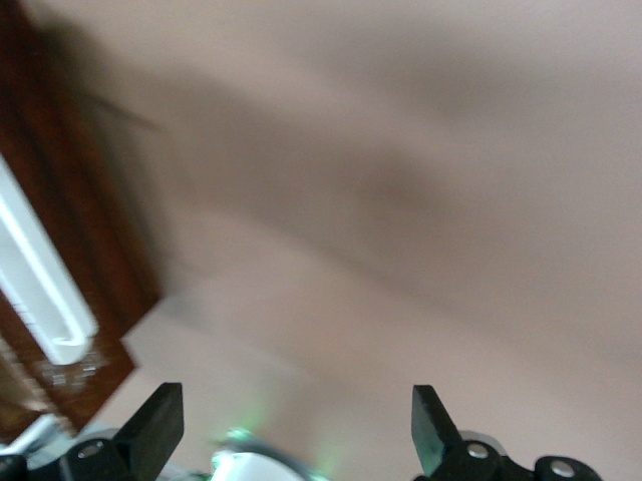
Input: Can you measure point (224, 336) to the white bar handle at (45, 291)?
Output: 22.1cm
Input: Can you measure point (484, 31) to point (188, 159)?
Output: 27.6cm
Input: Can you measure point (586, 208) to point (586, 405)?
Output: 23.2cm
Input: Can you measure point (17, 370) to point (553, 423)?
Output: 54.4cm
Input: I want to know how far point (484, 31) is from the camera.
Output: 24.8cm
Input: Between point (224, 336) and the white bar handle at (45, 291), which is nearer the lens?
Output: the white bar handle at (45, 291)
Input: Quick sanity check: point (586, 405) more than 54cm out from the camera?
Output: no
